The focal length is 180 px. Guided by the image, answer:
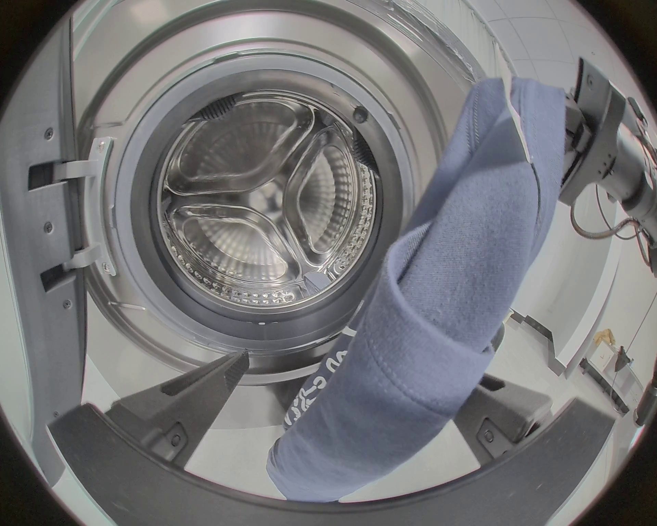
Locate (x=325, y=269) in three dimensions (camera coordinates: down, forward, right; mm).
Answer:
(21, 540, -7)

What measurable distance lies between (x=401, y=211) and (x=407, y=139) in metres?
0.09

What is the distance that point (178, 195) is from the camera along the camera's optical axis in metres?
0.33

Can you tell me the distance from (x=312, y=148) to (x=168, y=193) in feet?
1.21

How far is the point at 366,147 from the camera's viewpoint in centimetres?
20.0

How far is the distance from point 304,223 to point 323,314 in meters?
0.29

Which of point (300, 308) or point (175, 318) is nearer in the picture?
point (175, 318)

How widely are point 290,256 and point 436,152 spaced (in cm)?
42.8

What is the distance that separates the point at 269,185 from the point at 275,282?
269 mm

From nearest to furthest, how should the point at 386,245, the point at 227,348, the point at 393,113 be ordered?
the point at 393,113, the point at 227,348, the point at 386,245

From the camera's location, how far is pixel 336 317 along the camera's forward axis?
0.839 feet

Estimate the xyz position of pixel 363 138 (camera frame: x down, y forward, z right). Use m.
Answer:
(-0.153, 0.191, 0.045)

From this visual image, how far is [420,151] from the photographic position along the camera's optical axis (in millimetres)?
186

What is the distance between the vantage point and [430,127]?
172mm

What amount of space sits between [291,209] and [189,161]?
0.28m

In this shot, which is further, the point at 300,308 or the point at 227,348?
the point at 300,308

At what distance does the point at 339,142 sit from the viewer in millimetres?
397

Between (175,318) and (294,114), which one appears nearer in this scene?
(175,318)

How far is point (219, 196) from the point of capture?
37.3cm

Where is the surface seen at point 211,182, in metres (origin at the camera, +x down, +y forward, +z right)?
(-0.190, 0.353, -0.274)

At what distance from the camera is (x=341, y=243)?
526 mm

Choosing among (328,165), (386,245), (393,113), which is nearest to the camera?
(393,113)

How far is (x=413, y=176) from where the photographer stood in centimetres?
19.7
